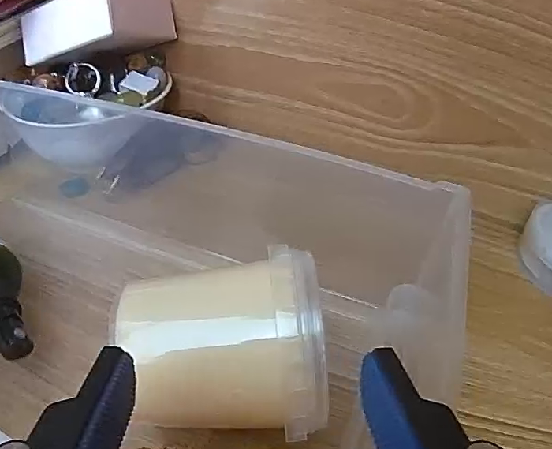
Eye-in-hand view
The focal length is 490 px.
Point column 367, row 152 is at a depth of 12.4 inches.
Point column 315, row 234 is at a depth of 8.8 inches.
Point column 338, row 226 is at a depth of 8.5 inches.
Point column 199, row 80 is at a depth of 12.6 inches.
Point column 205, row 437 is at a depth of 6.6 inches.
